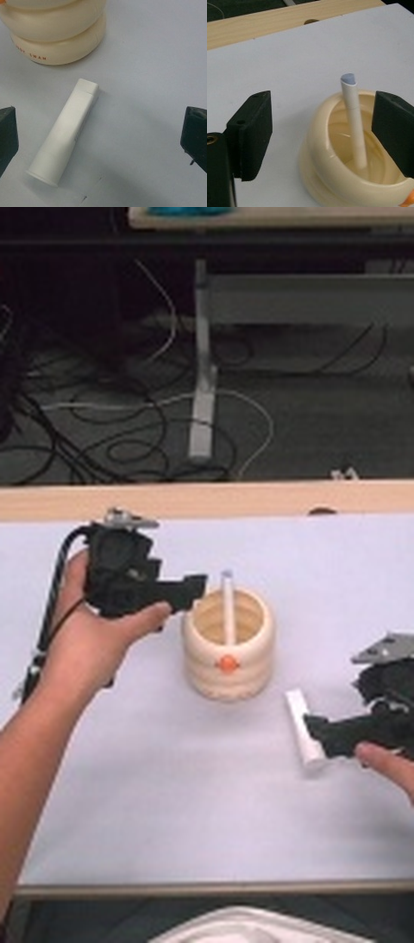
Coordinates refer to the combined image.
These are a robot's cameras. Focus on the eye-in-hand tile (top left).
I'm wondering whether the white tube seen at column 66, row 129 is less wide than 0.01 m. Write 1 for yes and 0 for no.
0
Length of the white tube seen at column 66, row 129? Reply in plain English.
Roughly 0.09 m.
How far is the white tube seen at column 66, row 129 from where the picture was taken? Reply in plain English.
The white tube seen at column 66, row 129 sits about 0.14 m away.
